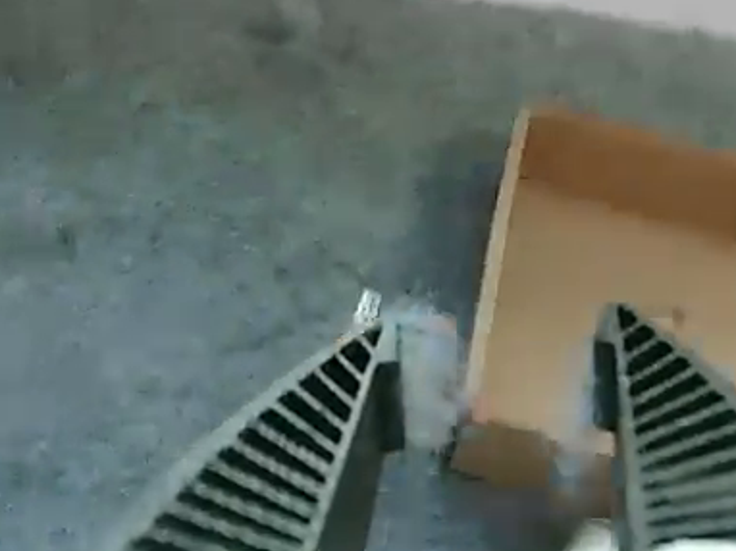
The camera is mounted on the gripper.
Operator: Could you check which is nearer to the camera, pixel (39, 22) or pixel (253, 365)?
Robot: The closer one is pixel (253, 365).
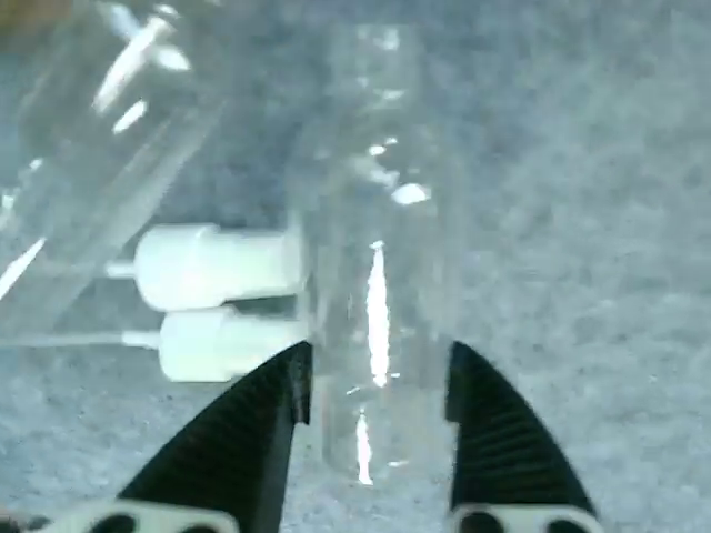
Operator: Could you check which is nearer to the camera, pixel (612, 187) or pixel (593, 414)?
Robot: The closer one is pixel (612, 187).
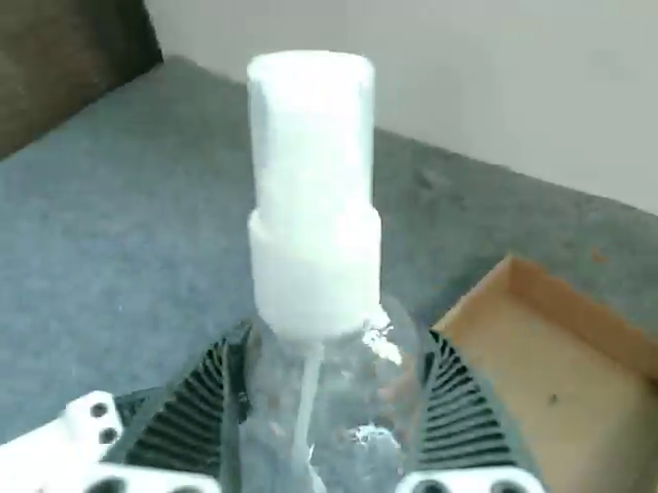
Operator: Could you check which is nearer to the camera, pixel (584, 318) or pixel (218, 182)?
Robot: The closer one is pixel (584, 318).
